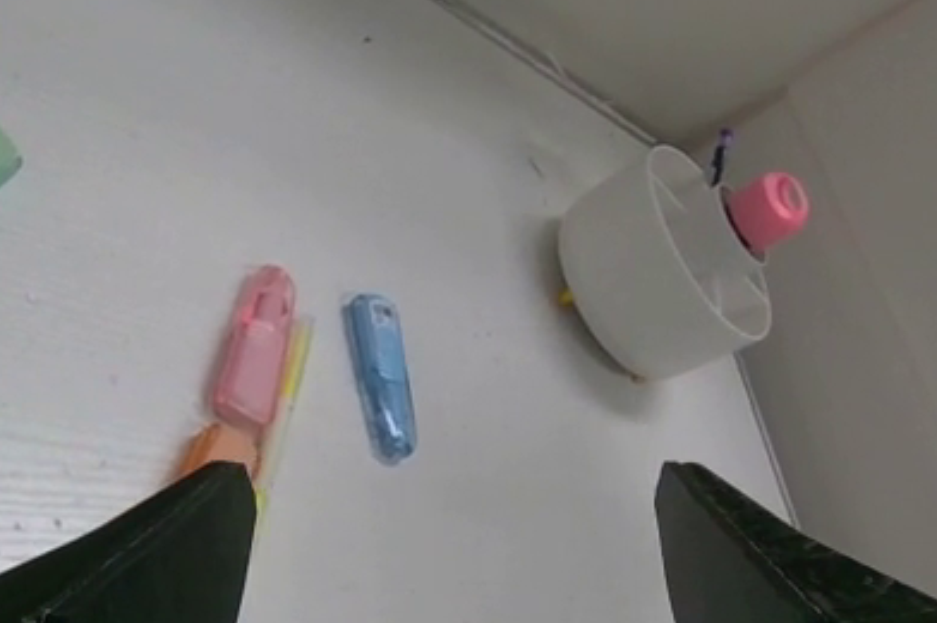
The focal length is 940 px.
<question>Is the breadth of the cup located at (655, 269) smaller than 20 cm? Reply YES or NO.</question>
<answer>YES</answer>
